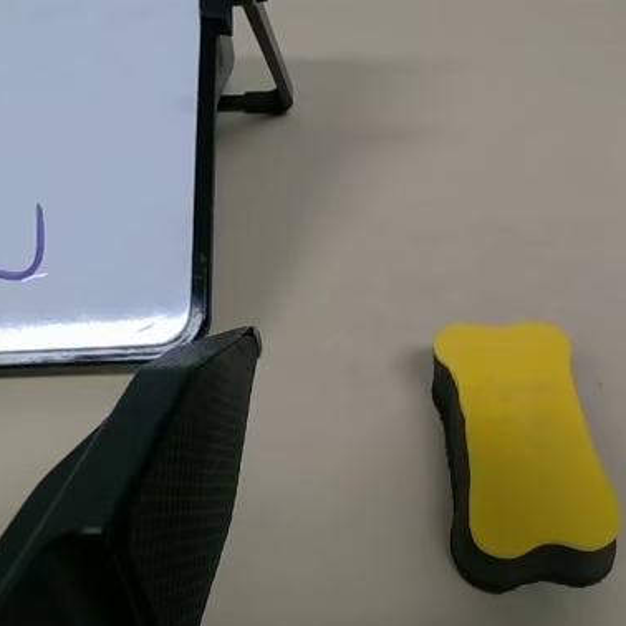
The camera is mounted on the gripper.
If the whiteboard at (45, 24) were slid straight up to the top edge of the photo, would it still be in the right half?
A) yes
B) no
B
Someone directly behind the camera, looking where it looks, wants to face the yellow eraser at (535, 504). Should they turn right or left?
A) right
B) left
A
